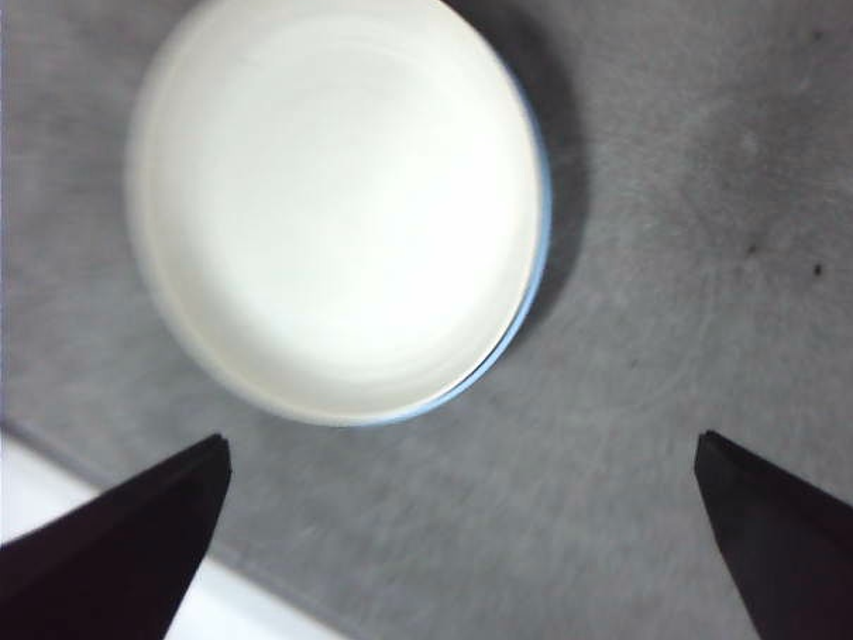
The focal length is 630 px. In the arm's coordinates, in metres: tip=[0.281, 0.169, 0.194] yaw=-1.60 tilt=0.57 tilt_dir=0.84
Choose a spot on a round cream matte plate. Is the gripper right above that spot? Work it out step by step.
Round cream matte plate: pixel (340, 189)
Going straight down, the gripper lands at: (632, 367)
Gap right in the picture ≈ -0.137 m
Gap up in the picture ≈ 0.080 m
Picture right, in the arm's axes = (cos(yaw), sin(yaw)) = (cos(-1.60), sin(-1.60)) = (-0.029, -1.000)
Picture up, in the arm's axes = (-sin(yaw), cos(yaw)) = (1.000, -0.029)
Move = gap right × picture right + gap up × picture up = -0.137 × (-0.029, -1.000) + 0.080 × (1.000, -0.029) = (0.084, 0.135) m
New position = tip + move = (0.281, 0.169) + (0.084, 0.135) = (0.365, 0.304) m
Distance to move = √(0.084² + 0.135²) = 0.159 m
Lined up (within 0.02 m)? 0.159 ≥ 0.02, so no
